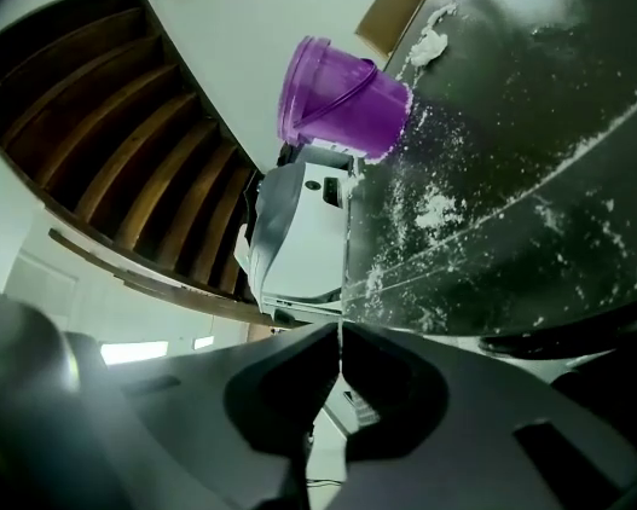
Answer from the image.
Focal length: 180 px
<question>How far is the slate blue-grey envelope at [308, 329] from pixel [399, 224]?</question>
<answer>No slate blue-grey envelope in this image</answer>
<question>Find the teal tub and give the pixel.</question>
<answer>Teal tub not found</answer>
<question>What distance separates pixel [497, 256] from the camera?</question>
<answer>7.6cm</answer>
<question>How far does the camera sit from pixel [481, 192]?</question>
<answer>8.8cm</answer>
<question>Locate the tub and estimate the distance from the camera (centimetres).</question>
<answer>[342, 108], 17.6cm</answer>
